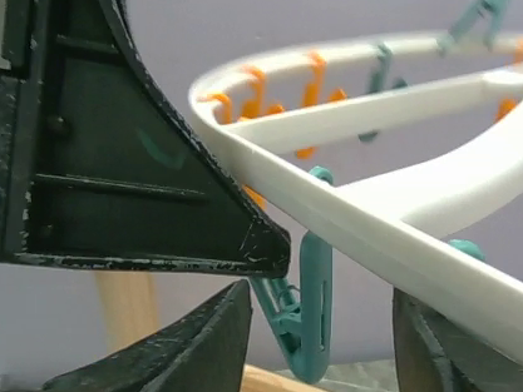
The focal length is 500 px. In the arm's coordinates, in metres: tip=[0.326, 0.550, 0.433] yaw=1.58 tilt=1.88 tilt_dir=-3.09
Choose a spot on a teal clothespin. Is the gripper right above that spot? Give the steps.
Teal clothespin: pixel (300, 322)
Where the gripper would land: (319, 293)
Gap right in the picture ≈ -0.005 m
Gap up in the picture ≈ 0.012 m (measured parallel to the ground, though from here the point appears below the landing spot)
Picture right, in the arm's axes = (cos(yaw), sin(yaw)) = (cos(1.58), sin(1.58)) = (-0.009, 1.000)
Picture up, in the arm's axes = (-sin(yaw), cos(yaw)) = (-1.000, -0.009)
Move = gap right × picture right + gap up × picture up = -0.005 × (-0.009, 1.000) + 0.012 × (-1.000, -0.009) = (-0.012, -0.005) m
Goal = tip + move = (0.326, 0.550) + (-0.012, -0.005) = (0.314, 0.545) m
Distance to move = √((-0.012)² + (-0.005)²) = 0.013 m
Lined up (within 0.02 m)? 0.013 < 0.02, so yes
